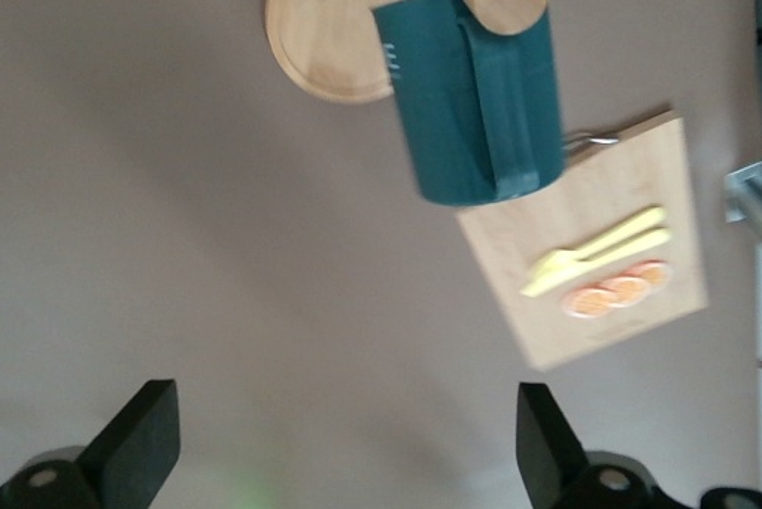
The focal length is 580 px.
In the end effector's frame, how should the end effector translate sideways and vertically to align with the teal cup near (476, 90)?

4.3 cm to the right, 9.6 cm up.

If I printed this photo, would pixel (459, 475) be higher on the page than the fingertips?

No.

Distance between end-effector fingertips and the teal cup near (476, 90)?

11.5 cm.

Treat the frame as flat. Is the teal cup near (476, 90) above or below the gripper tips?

Above.

